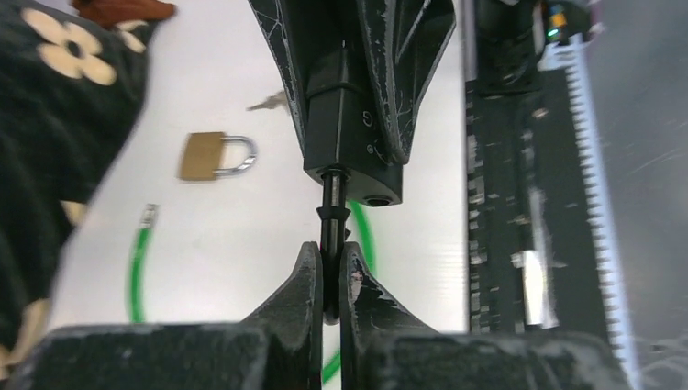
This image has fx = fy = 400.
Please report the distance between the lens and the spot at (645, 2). 0.469 m
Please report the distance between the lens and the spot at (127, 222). 0.504 m
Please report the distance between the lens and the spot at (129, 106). 0.556 m
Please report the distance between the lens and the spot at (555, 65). 0.460 m
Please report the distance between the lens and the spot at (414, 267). 0.404 m
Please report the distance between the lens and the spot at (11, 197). 0.430 m
